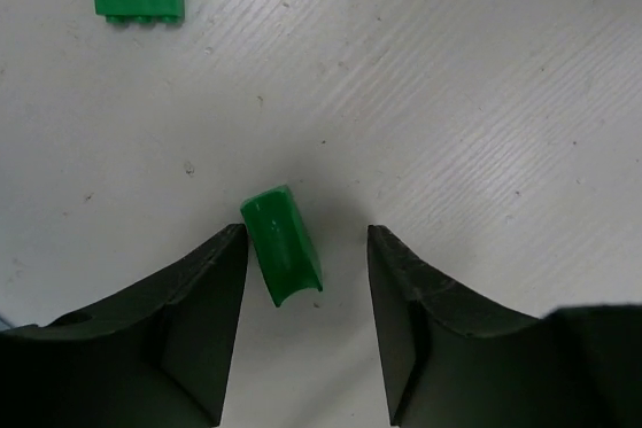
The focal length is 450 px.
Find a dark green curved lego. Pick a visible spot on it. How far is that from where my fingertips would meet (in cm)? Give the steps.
Where the fingertips would meet: pixel (303, 234), depth ~ 14.9 cm
Dark green curved lego: pixel (284, 247), depth ~ 14.1 cm
Forward = object depth - fingertip depth = 14.1 - 14.9 = -0.8 cm
Right of the fingertips ~ -0.6 cm
Down from the fingertips ~ 0.3 cm
Straight-line distance = sqrt(forward**2 + right**2 + down**2) = sqrt((-0.8)**2 + (-0.6)**2 + 0.3**2) = 1.0 cm
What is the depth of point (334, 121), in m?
0.14
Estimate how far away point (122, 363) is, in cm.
6.2
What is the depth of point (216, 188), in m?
0.15
